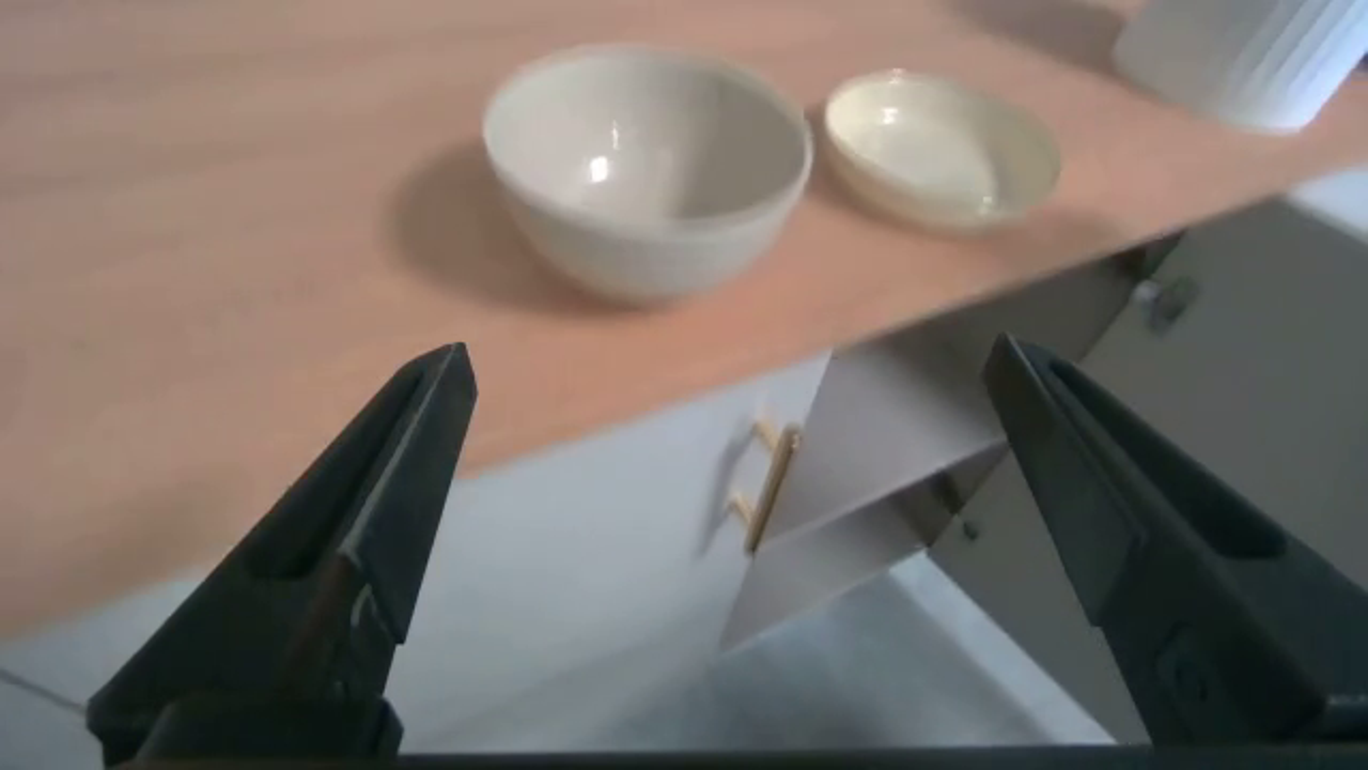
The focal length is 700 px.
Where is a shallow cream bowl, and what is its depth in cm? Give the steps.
Location: (939, 146)
Edges: (825, 111), (1047, 197)
Apparent span = sqrt((1047 - 825)^2 + (197 - 111)^2) = 238 px
Physical span: about 14.4 cm
Depth = focal length * physical span / apparent span = 700 * 14.4 / 238 = 42.4 cm
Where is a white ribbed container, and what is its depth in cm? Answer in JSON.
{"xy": [1253, 50], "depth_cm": 53.5}
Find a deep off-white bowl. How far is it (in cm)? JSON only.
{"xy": [648, 163], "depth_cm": 37.0}
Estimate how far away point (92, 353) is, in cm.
27.6
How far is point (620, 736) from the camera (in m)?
0.88
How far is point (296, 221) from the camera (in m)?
0.34
